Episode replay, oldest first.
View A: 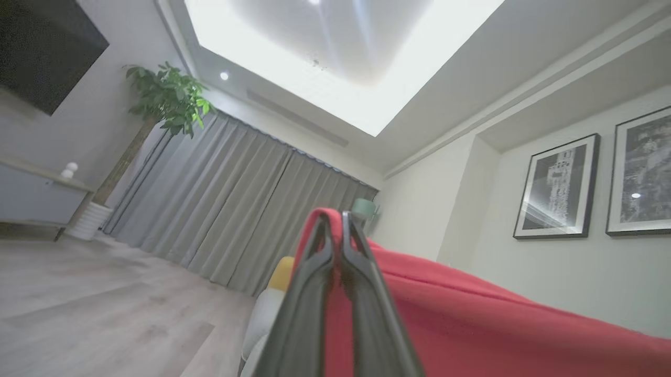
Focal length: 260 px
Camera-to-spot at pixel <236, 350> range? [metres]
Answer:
1.65 m
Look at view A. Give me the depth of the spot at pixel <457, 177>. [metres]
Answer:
2.05 m
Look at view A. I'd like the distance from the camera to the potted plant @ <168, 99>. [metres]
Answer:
2.56 m
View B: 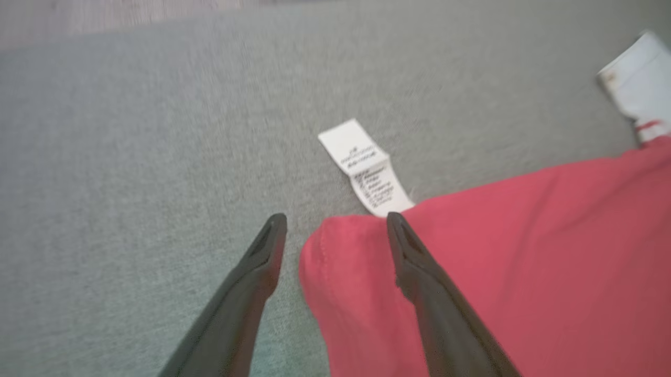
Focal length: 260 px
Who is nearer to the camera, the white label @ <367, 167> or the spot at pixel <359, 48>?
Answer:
The white label @ <367, 167>
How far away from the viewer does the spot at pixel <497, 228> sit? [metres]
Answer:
0.14 m
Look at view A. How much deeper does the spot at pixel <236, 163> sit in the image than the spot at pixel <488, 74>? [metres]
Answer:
1.65 m
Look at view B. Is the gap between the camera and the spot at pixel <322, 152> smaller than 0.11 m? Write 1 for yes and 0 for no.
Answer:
0
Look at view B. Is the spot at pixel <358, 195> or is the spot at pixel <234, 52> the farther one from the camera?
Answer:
The spot at pixel <234, 52>
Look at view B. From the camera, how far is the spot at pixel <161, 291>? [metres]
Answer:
0.12 m
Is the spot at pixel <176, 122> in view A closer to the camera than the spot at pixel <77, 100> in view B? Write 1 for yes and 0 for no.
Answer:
0
